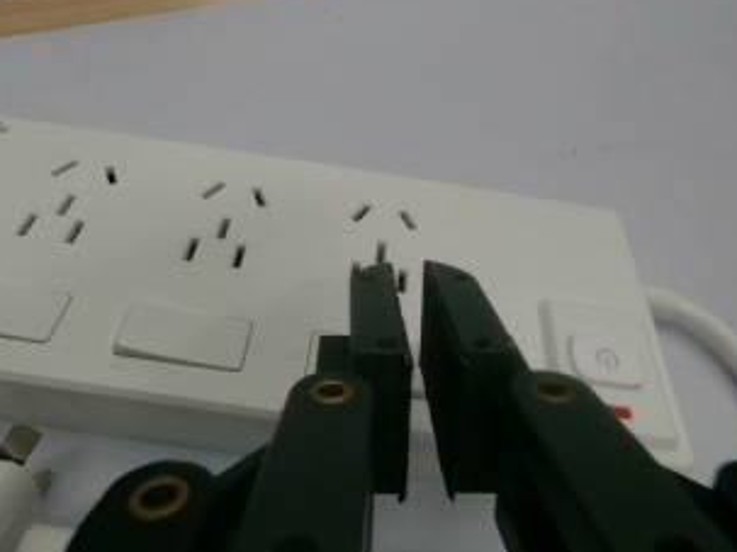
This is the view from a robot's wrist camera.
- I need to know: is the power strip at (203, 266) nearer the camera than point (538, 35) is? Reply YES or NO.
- YES
